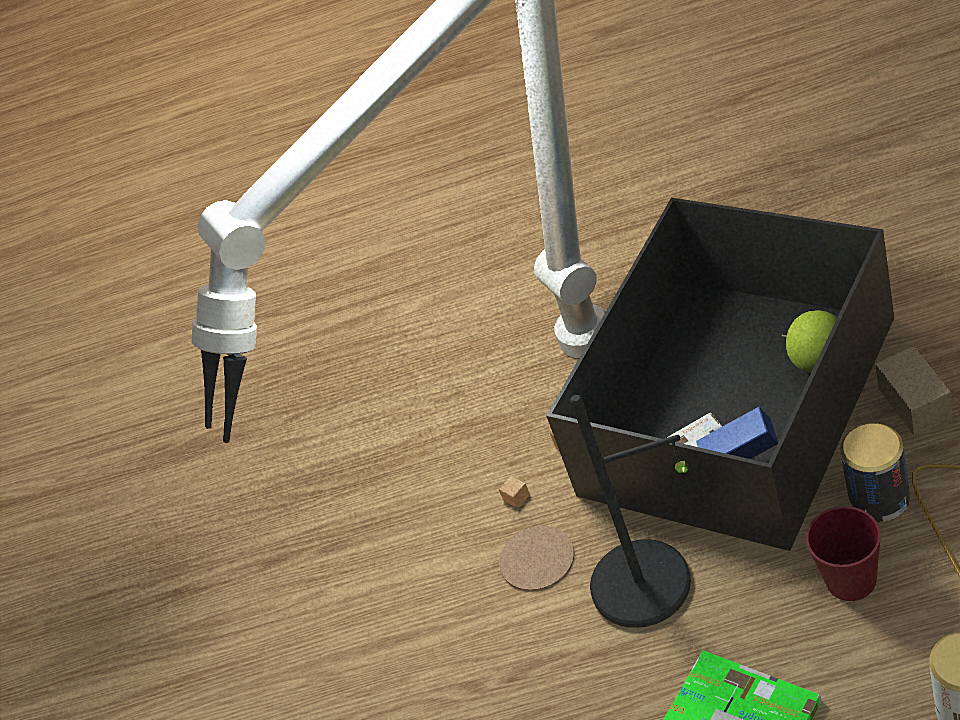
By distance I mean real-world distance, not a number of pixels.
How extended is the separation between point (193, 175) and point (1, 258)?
0.36m

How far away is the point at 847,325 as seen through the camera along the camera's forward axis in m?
2.06

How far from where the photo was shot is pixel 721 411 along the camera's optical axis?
2.21m

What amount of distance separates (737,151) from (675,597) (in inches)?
32.45

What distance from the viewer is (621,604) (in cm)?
203.1

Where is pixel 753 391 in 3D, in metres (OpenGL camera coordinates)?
(0.368, -0.042, -2.214)

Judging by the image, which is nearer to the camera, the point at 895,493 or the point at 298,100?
the point at 895,493

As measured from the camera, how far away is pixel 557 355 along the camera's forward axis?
7.740 ft

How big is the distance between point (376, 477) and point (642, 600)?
45.8cm

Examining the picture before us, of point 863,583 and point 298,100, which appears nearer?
point 863,583

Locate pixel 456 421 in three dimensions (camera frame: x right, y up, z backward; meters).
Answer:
(-0.033, -0.087, -2.327)

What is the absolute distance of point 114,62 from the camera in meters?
3.19

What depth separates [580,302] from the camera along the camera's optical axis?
7.439 ft

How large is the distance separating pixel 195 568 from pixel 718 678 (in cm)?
76.3

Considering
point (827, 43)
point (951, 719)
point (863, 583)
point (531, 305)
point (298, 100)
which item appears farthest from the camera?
point (298, 100)

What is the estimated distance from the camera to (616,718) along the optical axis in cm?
194.4

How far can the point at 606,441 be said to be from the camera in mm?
2039
